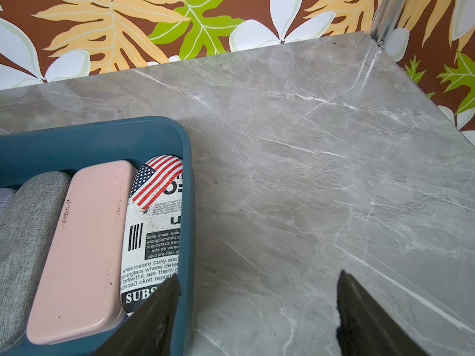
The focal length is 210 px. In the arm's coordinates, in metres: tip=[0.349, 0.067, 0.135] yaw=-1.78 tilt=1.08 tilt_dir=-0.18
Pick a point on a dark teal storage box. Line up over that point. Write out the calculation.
Dark teal storage box: at (43, 156)
Where the gripper would land: (261, 308)
Error right in the picture ~ -0.255 m
Error up in the picture ~ 0.139 m
Picture right, in the arm's axes = (cos(yaw), sin(yaw)) = (cos(-1.78), sin(-1.78)) = (-0.208, -0.978)
Picture up, in the arm's axes = (-sin(yaw), cos(yaw)) = (0.978, -0.208)
Move = error right * picture right + error up * picture up = -0.255 * (-0.208, -0.978) + 0.139 * (0.978, -0.208) = (0.189, 0.220) m
Target = tip + move = (0.349, 0.067) + (0.189, 0.220) = (0.538, 0.287) m
Distance to move = sqrt(0.189**2 + 0.220**2) = 0.290 m
Lined up before moving (within 0.02 m)? 0.290 >= 0.02, so no
